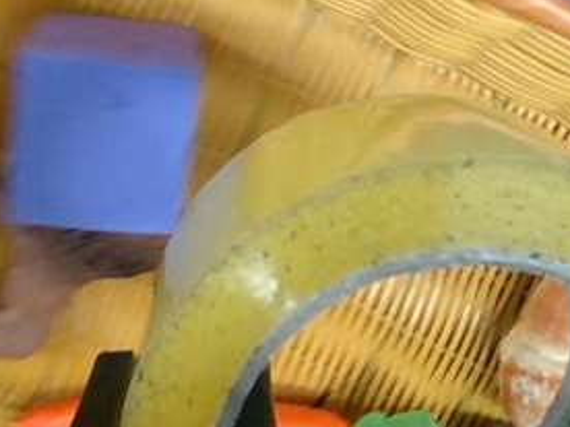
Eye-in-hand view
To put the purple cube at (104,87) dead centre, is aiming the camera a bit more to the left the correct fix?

Yes.

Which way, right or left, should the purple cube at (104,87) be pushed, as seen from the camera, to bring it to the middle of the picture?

Right.

